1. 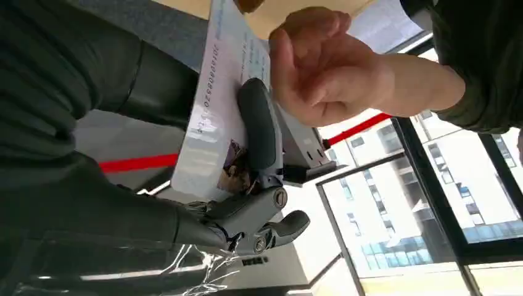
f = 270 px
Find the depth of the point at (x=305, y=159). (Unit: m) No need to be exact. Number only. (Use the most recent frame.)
1.2

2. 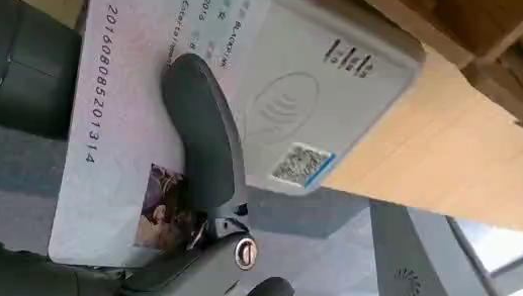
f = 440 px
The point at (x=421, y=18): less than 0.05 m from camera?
No

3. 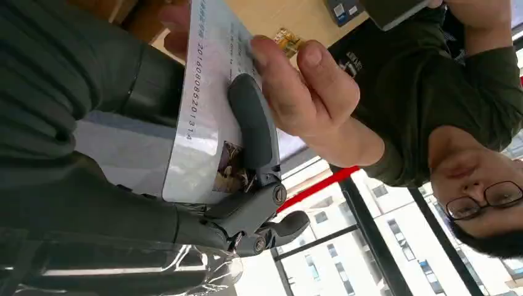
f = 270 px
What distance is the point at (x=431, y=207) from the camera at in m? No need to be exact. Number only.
2.7

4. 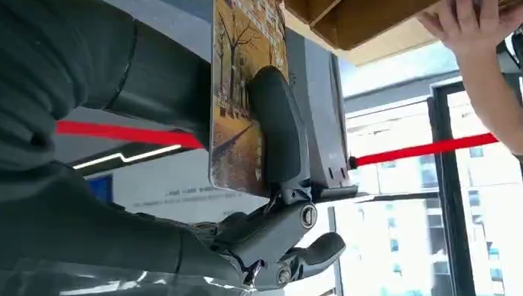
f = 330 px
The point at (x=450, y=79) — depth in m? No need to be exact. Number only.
2.9

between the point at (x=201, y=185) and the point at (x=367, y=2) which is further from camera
point at (x=201, y=185)

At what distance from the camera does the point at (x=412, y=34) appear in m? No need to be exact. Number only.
0.5

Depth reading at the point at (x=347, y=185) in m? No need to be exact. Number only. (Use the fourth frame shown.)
1.4

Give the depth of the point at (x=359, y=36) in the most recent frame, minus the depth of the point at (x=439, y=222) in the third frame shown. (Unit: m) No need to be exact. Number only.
-2.4

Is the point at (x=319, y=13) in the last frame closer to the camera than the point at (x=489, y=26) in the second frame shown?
No

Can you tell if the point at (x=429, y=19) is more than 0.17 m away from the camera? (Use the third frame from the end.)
No

